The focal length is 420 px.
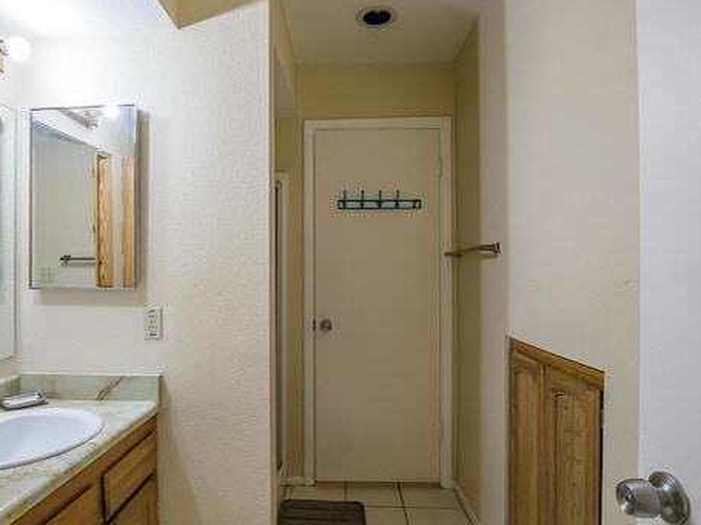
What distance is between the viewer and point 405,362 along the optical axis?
259 centimetres

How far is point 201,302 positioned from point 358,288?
3.99 ft

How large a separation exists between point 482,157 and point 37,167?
1.94 metres

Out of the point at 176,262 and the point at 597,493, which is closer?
the point at 597,493

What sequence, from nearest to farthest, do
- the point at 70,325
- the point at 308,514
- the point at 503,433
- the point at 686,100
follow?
1. the point at 686,100
2. the point at 70,325
3. the point at 503,433
4. the point at 308,514

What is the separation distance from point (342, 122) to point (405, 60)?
53 cm

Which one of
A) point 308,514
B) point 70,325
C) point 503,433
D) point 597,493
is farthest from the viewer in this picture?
point 308,514

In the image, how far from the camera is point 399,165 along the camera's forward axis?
2.60 meters

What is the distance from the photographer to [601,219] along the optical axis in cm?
119

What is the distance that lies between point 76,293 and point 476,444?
2.00 m

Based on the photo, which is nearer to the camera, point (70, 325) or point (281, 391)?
point (70, 325)

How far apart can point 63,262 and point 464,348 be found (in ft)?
6.73

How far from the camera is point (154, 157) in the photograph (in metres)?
1.52

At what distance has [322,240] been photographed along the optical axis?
8.42ft

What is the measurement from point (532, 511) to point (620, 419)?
0.68 m

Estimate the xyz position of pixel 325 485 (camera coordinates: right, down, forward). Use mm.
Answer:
(-165, 1356, 2541)

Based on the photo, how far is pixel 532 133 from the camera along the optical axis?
1572mm

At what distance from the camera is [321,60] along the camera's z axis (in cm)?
254

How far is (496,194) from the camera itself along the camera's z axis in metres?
1.91

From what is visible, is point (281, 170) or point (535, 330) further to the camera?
point (281, 170)

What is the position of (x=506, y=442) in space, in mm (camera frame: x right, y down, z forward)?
(630, 748, 1821)

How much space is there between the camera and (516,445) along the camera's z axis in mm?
1724

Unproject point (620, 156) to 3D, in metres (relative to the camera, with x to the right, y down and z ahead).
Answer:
(0.66, -0.26, 1.12)
